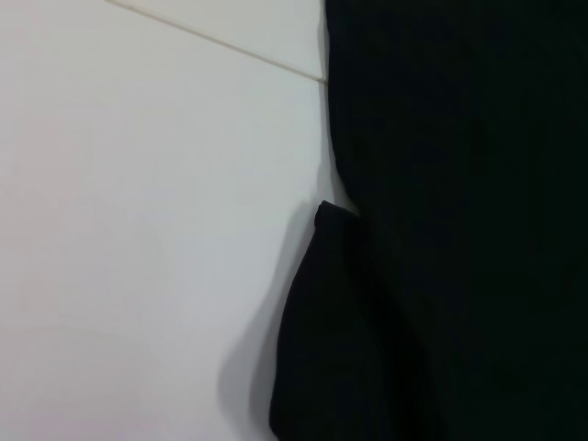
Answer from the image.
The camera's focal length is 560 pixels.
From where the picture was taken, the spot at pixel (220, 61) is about 31.3 centimetres away.
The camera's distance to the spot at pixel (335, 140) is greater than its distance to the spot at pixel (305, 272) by 6.2 centimetres.
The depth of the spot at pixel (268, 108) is 30.7 centimetres.
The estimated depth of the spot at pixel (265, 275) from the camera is 24.2 centimetres.
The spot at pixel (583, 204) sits 38.3 centimetres from the camera.
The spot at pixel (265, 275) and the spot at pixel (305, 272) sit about 2.1 centimetres from each other.
